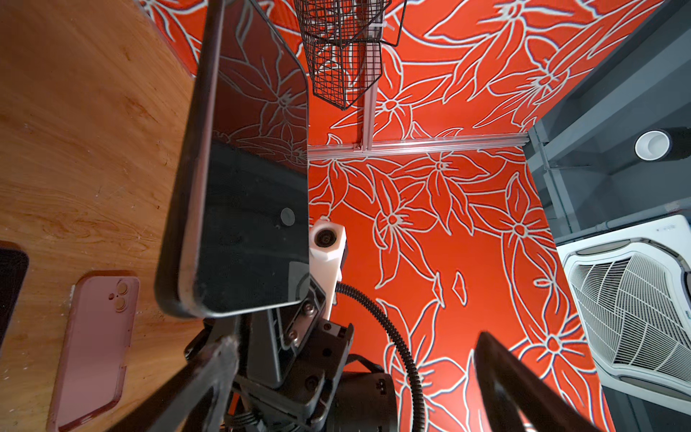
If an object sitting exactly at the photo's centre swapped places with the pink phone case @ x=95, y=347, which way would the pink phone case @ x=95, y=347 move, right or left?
Right.
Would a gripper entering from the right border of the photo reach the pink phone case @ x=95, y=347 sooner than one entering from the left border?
No.
